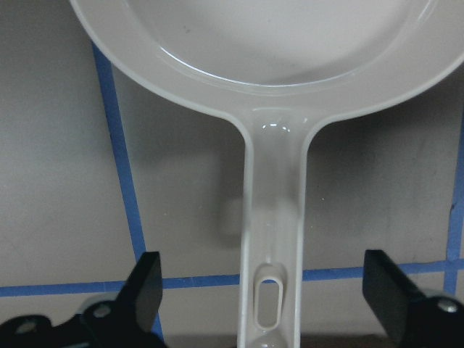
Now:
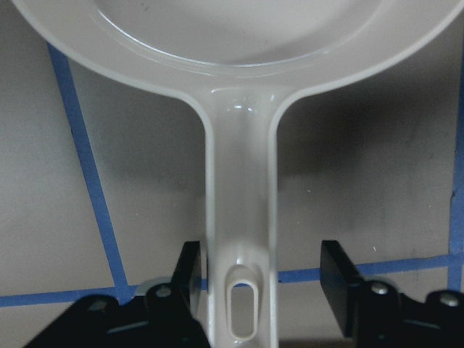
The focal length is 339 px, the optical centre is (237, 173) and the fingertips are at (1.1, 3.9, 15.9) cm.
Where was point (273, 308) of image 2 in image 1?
[298, 304]
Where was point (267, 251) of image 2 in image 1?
[294, 253]
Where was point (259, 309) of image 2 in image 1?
[283, 303]
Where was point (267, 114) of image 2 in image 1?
[300, 134]
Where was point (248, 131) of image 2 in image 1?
[282, 148]
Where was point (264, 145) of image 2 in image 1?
[296, 162]
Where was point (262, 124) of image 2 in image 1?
[296, 142]
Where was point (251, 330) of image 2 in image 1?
[275, 321]
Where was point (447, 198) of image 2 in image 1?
[447, 210]
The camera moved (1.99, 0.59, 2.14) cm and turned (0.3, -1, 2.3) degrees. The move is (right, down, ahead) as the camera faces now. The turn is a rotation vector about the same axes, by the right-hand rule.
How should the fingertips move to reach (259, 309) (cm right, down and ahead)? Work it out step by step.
Same point in image 1: (283, 303)
Lens distortion: small
Without the rotation = (283, 303) rotated by (-0.3, 1, -2.3) degrees = (294, 303)
Disparity in x = 294 − 259 = 35 px
Pixels from centre = 294 − 237 = 57 px
Depth = (focal length × move right − pixels from centre × move ahead) / disparity = (339 × 1.99 − 57 × 2.14) / 35 = (674.61 − 121.98) / 35 = 552.63 / 35 = 15.8 cm
Right of the camera = (x − centre x) × depth / focal length = (259 − 237) × 15.8 / 339 = 1.0 cm
Down from the camera = (y − centre y) × depth / focal length = (309 − 173) × 15.8 / 339 = 6.3 cm
Offset = (right, down, depth) − fingertips = (1.0, 6.3, 15.8) − (1.1, 3.9, 15.9) = (-0.1, 2.4, -0.1) cm
Would closing now pinch that exact spot? no
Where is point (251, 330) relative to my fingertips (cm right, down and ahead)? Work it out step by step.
Same point in image 1: (275, 321)
Lens distortion: small
Without the rotation = (275, 321) rotated by (-0.3, 1, -2.3) degrees = (287, 322)
Disparity in x = 287 − 251 = 36 px
Pixels from centre = 287 − 237 = 50 px
Depth = (focal length × move right − pixels from centre × move ahead) / disparity = (339 × 1.99 − 50 × 2.14) / 36 = (674.61 − 107) / 36 = 567.61 / 36 = 15.8 cm
Right of the camera = (x − centre x) × depth / focal length = (251 − 237) × 15.8 / 339 = 0.7 cm
Down from the camera = (y − centre y) × depth / focal length = (330 − 173) × 15.8 / 339 = 7.3 cm
Offset = (right, down, depth) − fingertips = (0.7, 7.3, 15.8) − (1.1, 3.9, 15.9) = (-0.4, 3.4, -0.1) cm
Would closing now pinch that exact spot? no
